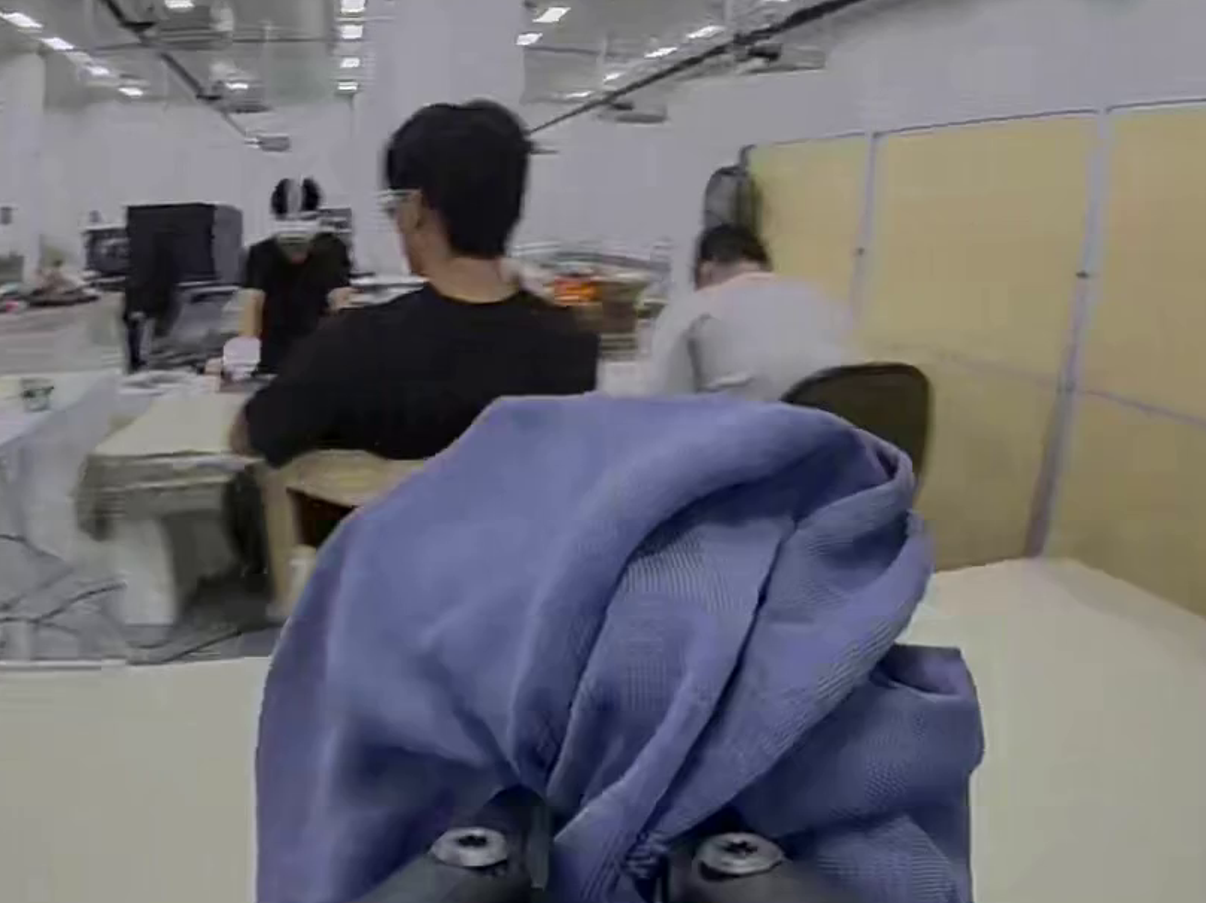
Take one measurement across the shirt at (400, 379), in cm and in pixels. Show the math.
Real span ≈ 53.2 cm
Edges: (246, 425), (589, 323)
Apparent span = sqrt((589 - 246)^2 + (425 - 323)^2) = 358 px
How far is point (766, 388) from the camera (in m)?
1.643
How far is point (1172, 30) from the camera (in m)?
6.308
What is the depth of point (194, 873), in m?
0.620
